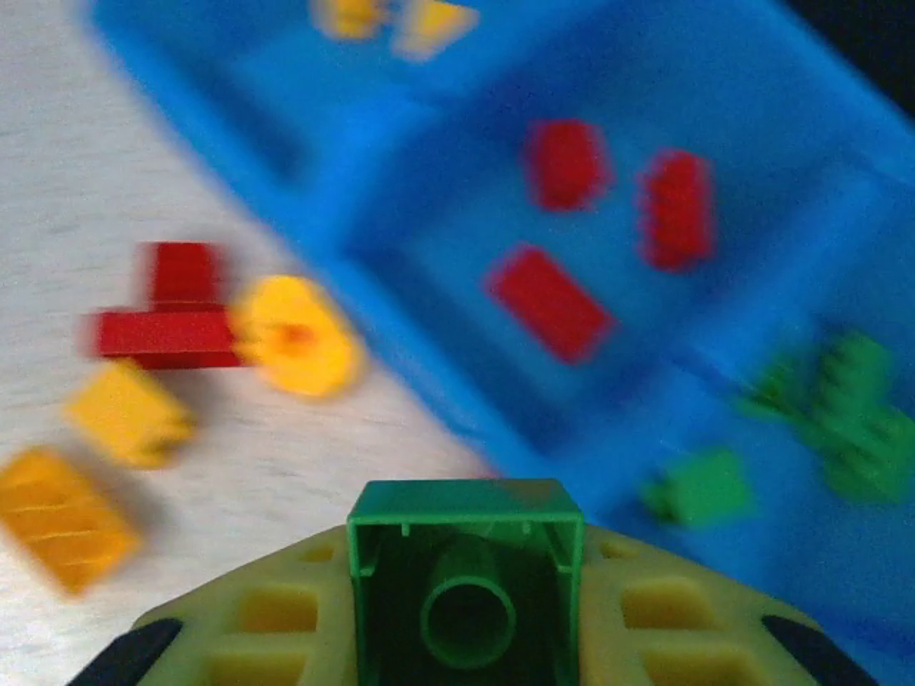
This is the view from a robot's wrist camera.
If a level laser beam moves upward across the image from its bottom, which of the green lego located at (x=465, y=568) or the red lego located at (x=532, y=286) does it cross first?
the green lego
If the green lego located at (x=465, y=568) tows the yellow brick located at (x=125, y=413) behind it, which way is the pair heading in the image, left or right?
right
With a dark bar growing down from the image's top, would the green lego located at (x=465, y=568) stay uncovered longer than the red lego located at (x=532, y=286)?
yes
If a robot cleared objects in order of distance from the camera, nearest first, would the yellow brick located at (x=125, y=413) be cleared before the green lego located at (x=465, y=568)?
no
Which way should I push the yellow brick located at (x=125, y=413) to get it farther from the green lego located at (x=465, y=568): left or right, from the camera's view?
left
